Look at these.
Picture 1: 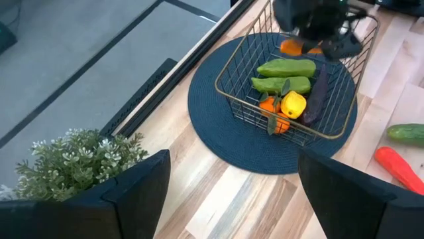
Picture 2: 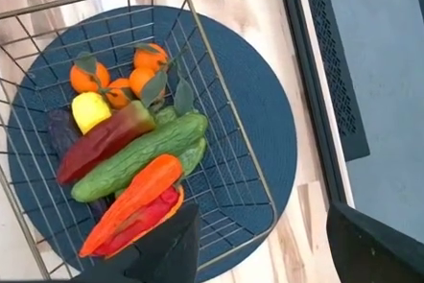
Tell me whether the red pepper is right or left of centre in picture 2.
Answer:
Left
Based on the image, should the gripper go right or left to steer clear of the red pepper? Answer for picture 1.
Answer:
Left
